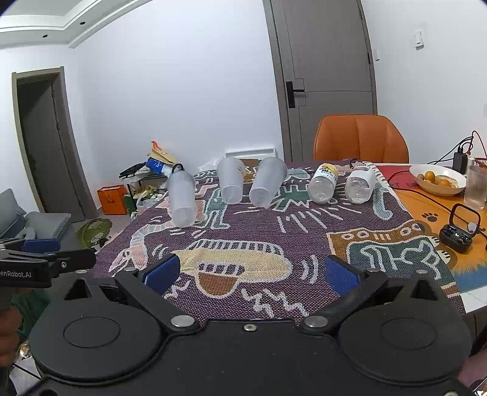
[request] The fruit bowl located at (440, 171) is the target. Which way does the bottle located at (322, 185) have to move in the image to reach it, right or left?
[reply] right
[request] Is the bottle too wide to grasp if the fingers open to 4 centimetres? Reply YES or NO.
[reply] YES.
